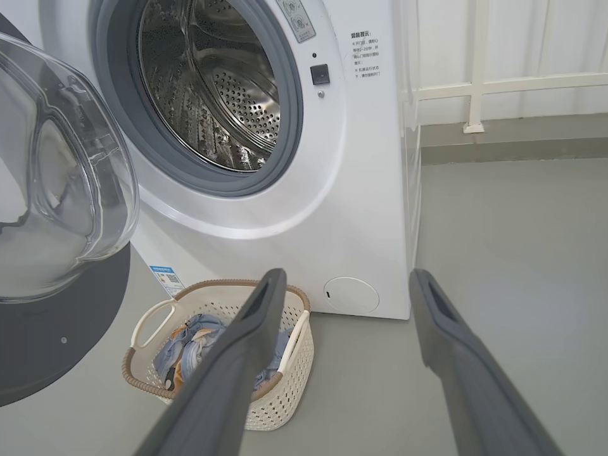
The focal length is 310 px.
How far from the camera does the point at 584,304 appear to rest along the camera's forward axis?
506 millimetres

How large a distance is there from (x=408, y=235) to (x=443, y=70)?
804 mm

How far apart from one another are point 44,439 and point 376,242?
680 mm

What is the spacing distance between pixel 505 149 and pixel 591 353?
2.416 feet

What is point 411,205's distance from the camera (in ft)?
1.65

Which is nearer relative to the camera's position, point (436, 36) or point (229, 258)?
point (229, 258)

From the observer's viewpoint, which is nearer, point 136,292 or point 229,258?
point 229,258

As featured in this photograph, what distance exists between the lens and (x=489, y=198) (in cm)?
84.3

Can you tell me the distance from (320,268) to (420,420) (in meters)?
0.27

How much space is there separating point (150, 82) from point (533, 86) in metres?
1.07

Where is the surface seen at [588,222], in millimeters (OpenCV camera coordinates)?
(671, -13, 667)

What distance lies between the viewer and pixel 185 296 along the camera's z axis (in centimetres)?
60.8

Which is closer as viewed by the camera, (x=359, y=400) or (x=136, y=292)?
(x=359, y=400)

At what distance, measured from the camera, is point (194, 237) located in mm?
605

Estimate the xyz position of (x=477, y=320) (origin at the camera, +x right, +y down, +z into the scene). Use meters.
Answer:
(0.314, 0.168, 0.540)

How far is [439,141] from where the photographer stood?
104.3cm

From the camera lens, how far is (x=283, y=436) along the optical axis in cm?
47.0

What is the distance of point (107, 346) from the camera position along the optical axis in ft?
2.39

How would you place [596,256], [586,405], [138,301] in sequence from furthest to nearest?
[138,301], [596,256], [586,405]

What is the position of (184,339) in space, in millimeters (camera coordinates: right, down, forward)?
(-202, 190, 553)

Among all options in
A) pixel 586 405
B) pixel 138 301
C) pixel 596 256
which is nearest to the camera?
pixel 586 405

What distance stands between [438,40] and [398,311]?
885 mm

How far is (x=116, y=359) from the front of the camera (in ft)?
2.26
